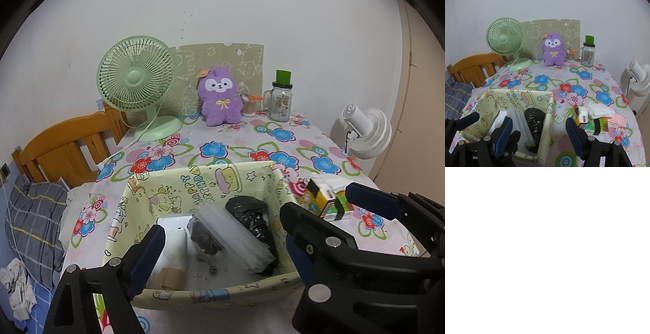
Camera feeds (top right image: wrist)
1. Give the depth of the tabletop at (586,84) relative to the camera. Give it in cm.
39.9
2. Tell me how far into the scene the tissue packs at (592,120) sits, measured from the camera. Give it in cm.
22.5
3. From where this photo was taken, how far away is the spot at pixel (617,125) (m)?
0.221
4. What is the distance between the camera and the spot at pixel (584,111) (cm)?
19.6
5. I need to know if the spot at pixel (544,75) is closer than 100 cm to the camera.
Yes.
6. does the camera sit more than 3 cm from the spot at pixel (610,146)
Yes.
